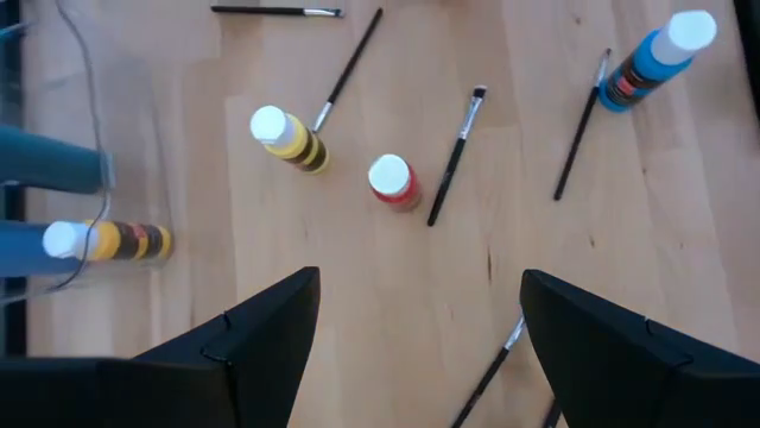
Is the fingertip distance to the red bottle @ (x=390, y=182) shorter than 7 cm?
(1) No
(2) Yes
(1) No
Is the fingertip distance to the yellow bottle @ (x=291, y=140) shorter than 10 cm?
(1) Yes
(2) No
(2) No
